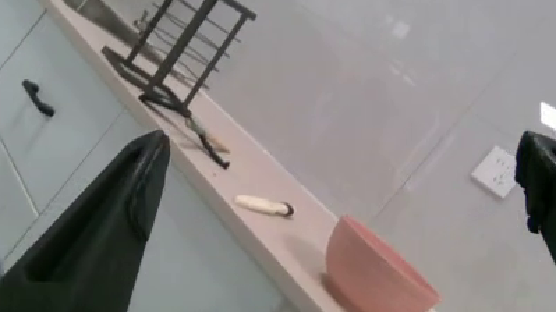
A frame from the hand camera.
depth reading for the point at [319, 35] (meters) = 1.208
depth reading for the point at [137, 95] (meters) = 0.683
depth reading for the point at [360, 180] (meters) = 1.055
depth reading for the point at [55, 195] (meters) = 0.701
